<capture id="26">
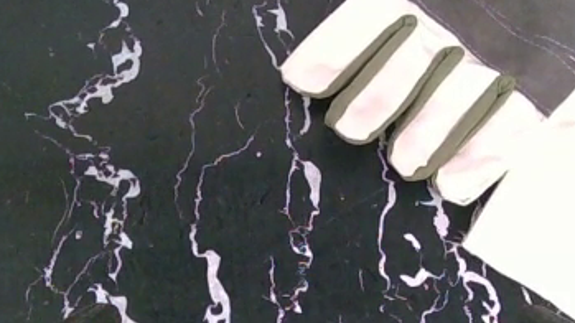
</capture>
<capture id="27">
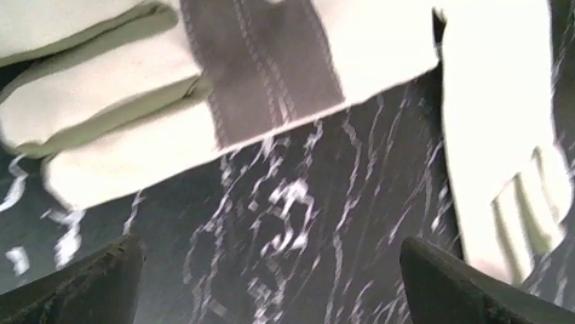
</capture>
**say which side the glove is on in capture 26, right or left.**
Right.

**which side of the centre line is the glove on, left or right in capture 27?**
Right.

